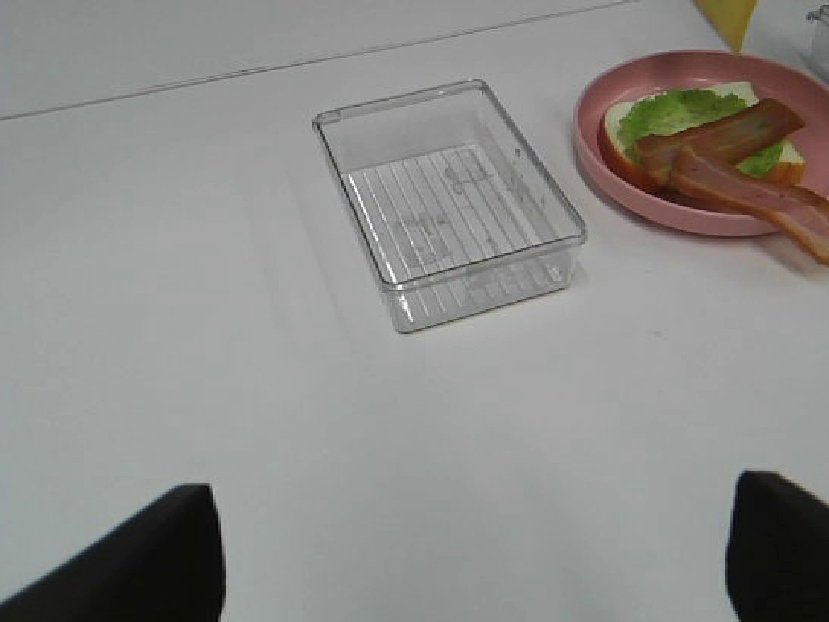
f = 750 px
Relative to the hand, does the bacon strip near (800,212) fall on the left or right?
Right.
Approach-axis distance from fingertips to the bacon strip near (800,212), please.
38.1 cm.
